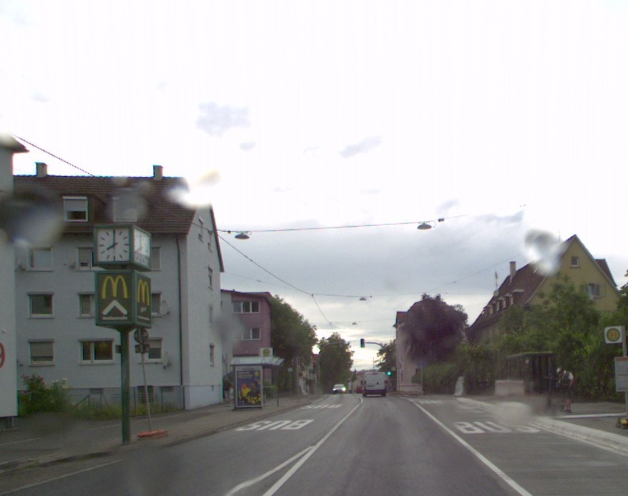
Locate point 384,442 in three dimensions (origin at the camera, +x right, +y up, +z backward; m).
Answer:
(1.69, -4.54, -13.30)

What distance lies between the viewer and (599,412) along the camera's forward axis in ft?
58.4

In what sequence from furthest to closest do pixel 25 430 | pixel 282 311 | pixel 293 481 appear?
pixel 282 311 → pixel 25 430 → pixel 293 481

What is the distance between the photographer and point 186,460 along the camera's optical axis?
11.8 metres

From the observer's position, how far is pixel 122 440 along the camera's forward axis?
54.4 feet

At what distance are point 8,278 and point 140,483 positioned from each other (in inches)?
620

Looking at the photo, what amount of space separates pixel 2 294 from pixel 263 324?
3857cm

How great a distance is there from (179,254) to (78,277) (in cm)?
565

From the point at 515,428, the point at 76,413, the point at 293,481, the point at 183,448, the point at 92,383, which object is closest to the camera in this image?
the point at 293,481

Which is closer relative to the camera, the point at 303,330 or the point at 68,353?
the point at 68,353

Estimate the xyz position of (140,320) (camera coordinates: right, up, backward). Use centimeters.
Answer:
(-417, -185, -1523)

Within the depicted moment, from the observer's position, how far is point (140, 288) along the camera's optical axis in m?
15.3

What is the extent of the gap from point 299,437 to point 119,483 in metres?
6.60

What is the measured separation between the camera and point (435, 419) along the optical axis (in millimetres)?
20212

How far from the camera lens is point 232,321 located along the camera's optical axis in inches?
2371

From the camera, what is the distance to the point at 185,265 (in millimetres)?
35679

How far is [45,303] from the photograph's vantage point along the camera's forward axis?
131ft

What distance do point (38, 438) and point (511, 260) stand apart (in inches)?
2269

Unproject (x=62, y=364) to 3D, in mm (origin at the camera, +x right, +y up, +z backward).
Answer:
(-13761, -6642, -34617)

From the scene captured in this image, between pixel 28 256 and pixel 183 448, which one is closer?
pixel 183 448

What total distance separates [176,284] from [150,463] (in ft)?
79.7

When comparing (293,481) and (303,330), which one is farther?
(303,330)

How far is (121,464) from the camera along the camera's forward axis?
11689 millimetres
